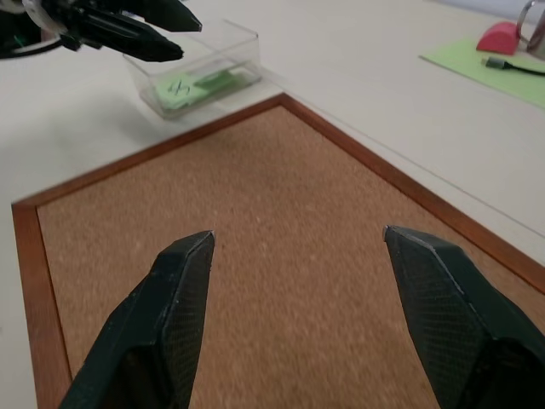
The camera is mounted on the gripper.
[request] farther from camera: the spot at column 170, row 190 than the spot at column 387, row 235? (yes/no)
[reply] Yes
[request] Estimate the distance from the camera to the spot at column 409, row 151. [centimeters] Roughly is fine. Tell me briefly.
[reply] About 31 centimetres.
[request] which is deeper the spot at column 203, row 128 or the spot at column 69, row 47
Answer in a sentence.
[reply] The spot at column 203, row 128 is deeper.
